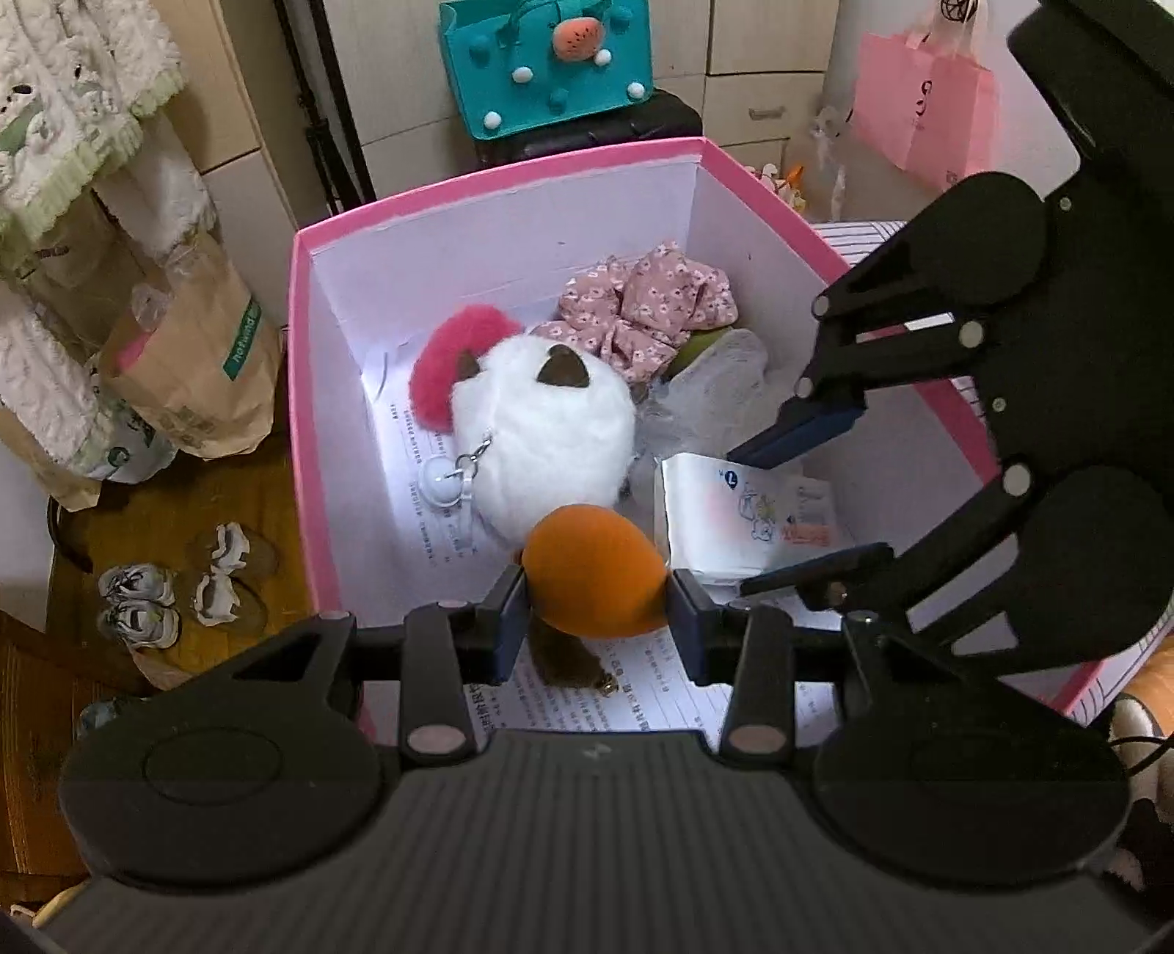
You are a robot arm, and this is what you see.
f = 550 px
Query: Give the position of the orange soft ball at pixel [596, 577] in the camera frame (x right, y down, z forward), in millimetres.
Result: (1, 33, 141)
